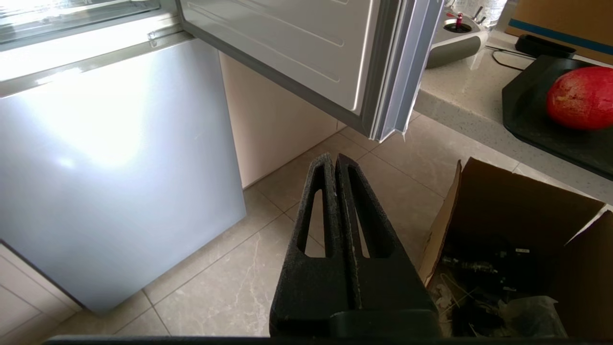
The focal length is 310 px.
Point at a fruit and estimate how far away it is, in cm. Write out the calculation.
Pixel: (582, 98)
Edges: (579, 68), (579, 130)
Span in the image = 130 - 68 = 62 px
Real span ≈ 8.1 cm
Depth = focal length · real span / span in the image = 310 · 8.1 / 62 = 40.5 cm
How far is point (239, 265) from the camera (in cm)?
120.1
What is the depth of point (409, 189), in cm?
150.3
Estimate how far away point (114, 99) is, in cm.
70.8
